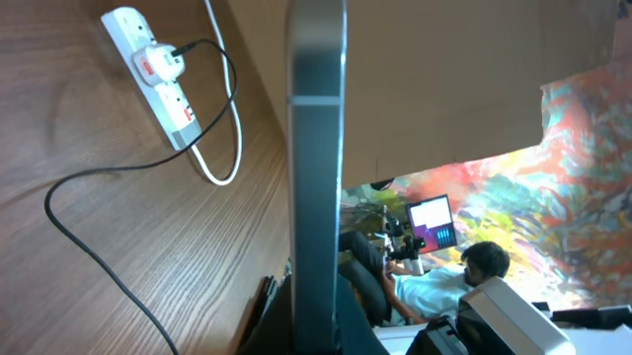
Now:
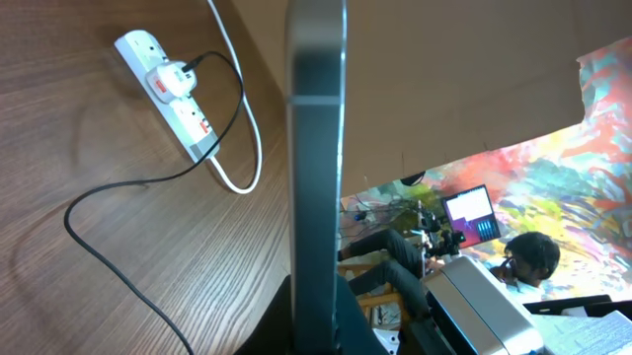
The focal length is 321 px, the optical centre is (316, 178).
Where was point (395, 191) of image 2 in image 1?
[363, 195]
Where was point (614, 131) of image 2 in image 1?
[563, 155]
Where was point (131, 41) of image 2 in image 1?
[120, 18]
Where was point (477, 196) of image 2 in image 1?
[439, 205]
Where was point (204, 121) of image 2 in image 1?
[188, 109]
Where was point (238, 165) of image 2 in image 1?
[218, 155]
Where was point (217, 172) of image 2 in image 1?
[197, 161]
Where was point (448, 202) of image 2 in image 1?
[412, 209]
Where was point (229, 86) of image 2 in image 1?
[214, 75]
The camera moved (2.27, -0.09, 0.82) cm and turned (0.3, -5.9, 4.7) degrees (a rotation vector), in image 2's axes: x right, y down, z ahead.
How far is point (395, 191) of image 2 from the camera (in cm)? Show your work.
In image 1: (363, 195)
Lens distortion: small
Corrected for the turn = (363, 195) rotated by (-0.3, 5.9, -4.7) degrees = (399, 192)
Disparity in x = 399 - 395 = 4 px, too small to triangulate
Depth by eye: about 250.0 cm
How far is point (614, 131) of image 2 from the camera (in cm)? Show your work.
In image 1: (563, 155)
Lens distortion: small
Corrected for the turn = (563, 155) rotated by (-0.3, 5.9, -4.7) degrees = (617, 131)
Disparity in x = 617 - 614 = 3 px, too small to triangulate
Depth by eye: about 212.4 cm
